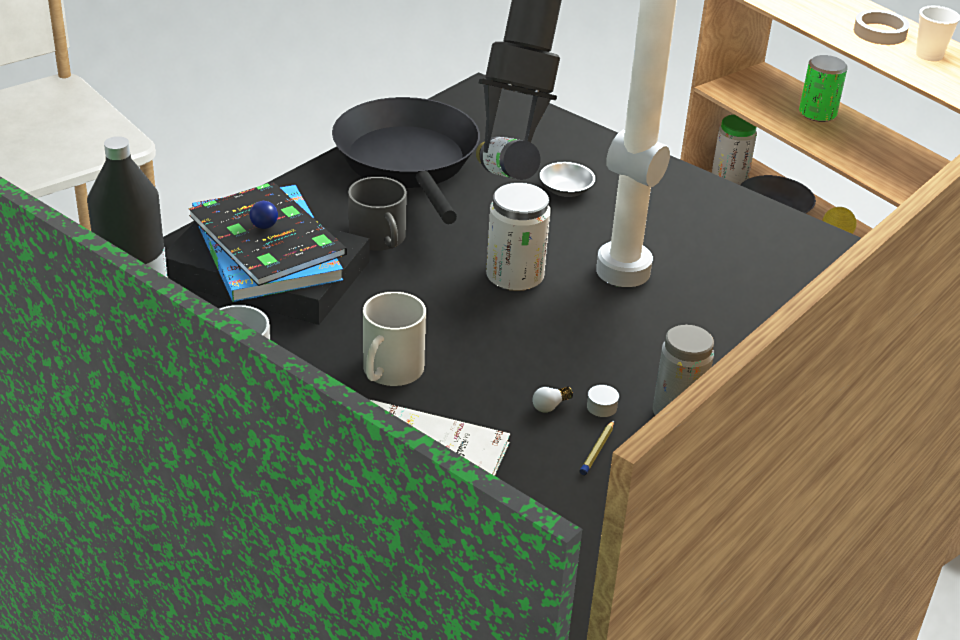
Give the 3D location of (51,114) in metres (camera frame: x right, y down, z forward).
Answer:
(-0.923, -0.443, 3.110)

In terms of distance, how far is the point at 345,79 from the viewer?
13.991 ft

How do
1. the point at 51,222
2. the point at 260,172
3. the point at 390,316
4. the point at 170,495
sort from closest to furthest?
the point at 51,222 → the point at 170,495 → the point at 390,316 → the point at 260,172

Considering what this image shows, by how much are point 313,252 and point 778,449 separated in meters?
0.814

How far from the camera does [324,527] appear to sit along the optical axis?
4.350 feet

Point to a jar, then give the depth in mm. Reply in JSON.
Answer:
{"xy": [682, 362], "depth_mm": 1796}

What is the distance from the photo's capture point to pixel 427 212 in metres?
2.238

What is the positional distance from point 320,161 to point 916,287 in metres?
1.089

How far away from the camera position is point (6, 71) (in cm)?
420.4

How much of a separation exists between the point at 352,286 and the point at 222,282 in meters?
0.185

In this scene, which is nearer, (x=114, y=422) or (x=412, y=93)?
(x=114, y=422)

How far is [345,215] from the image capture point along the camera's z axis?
2.220 metres

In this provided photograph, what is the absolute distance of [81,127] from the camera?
3.073 m

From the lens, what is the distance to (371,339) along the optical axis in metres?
1.869

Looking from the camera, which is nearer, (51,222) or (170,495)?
(51,222)

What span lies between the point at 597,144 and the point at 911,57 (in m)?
0.600

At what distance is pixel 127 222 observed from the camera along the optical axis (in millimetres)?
1781

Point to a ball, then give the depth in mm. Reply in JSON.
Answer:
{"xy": [263, 214], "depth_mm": 2019}

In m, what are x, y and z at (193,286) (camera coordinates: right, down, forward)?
(-0.406, -0.047, 2.045)
